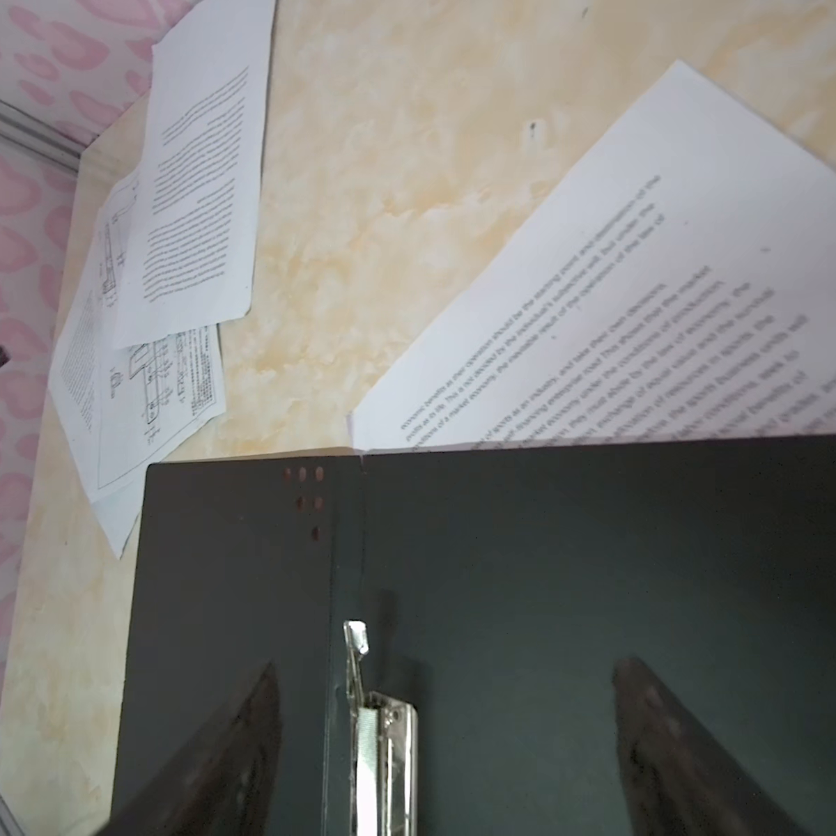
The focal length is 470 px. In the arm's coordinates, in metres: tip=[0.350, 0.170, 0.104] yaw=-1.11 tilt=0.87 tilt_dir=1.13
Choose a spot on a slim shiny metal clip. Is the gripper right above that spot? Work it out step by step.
Slim shiny metal clip: at (380, 715)
Where the gripper would land: (590, 610)
Offset right in the picture ≈ -0.085 m
Offset up in the picture ≈ -0.045 m
Picture right, in the arm's axes = (cos(yaw), sin(yaw)) = (cos(-1.11), sin(-1.11)) = (0.445, -0.896)
Picture up, in the arm's axes = (-sin(yaw), cos(yaw)) = (0.896, 0.445)
Move = offset right × picture right + offset up × picture up = -0.085 × (0.445, -0.896) + (-0.045) × (0.896, 0.445) = (-0.078, 0.056) m
Goal = tip + move = (0.350, 0.170) + (-0.078, 0.056) = (0.272, 0.226) m
Distance to move = √((-0.078)² + 0.056²) = 0.096 m
Lined up (within 0.02 m)? 0.096 ≥ 0.02, so no
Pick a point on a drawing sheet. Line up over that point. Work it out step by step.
Drawing sheet: at (706, 297)
Where the gripper would land: (590, 610)
Offset right in the picture ≈ 0.046 m
Offset up in the picture ≈ 0.099 m
Picture right, in the arm's axes = (cos(yaw), sin(yaw)) = (cos(-1.11), sin(-1.11)) = (0.445, -0.896)
Picture up, in the arm's axes = (-sin(yaw), cos(yaw)) = (0.896, 0.445)
Move = offset right × picture right + offset up × picture up = 0.046 × (0.445, -0.896) + 0.099 × (0.896, 0.445) = (0.109, 0.003) m
Goal = tip + move = (0.350, 0.170) + (0.109, 0.003) = (0.459, 0.173) m
Distance to move = √(0.109² + 0.003²) = 0.109 m
Lined up to begin with (within 0.02 m)? 0.109 ≥ 0.02, so no
